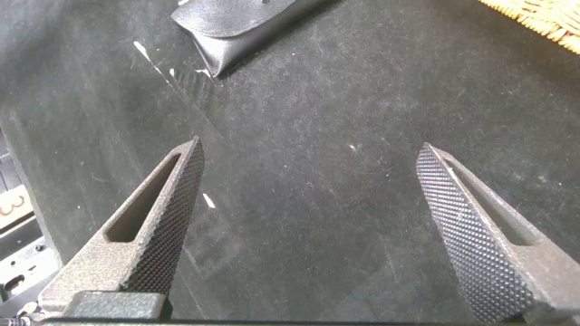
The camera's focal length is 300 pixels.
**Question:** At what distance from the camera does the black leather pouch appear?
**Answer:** ~262 millimeters.

